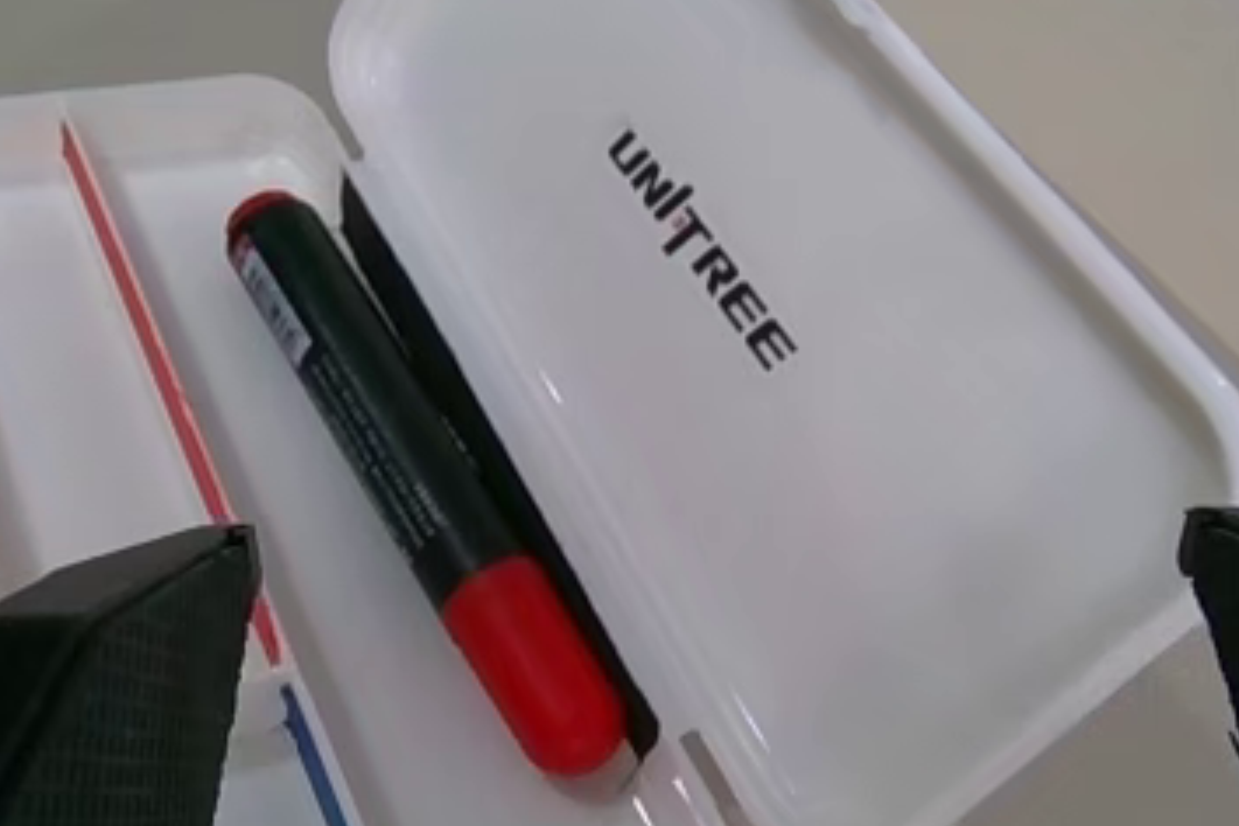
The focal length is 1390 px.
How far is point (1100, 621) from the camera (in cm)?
16.1
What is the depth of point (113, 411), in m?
0.231
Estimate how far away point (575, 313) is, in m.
0.229
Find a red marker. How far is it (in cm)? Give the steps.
Position in the image: (505, 617)
Edge pixels: (380, 510), (464, 460)
Span in pixels = sqrt((464 - 380)^2 + (510 - 460)^2) = 98 px
Physical span ≈ 1.5 cm
Depth = focal length * physical span / span in pixels = 1390 * 1.5 / 98 = 21.3 cm
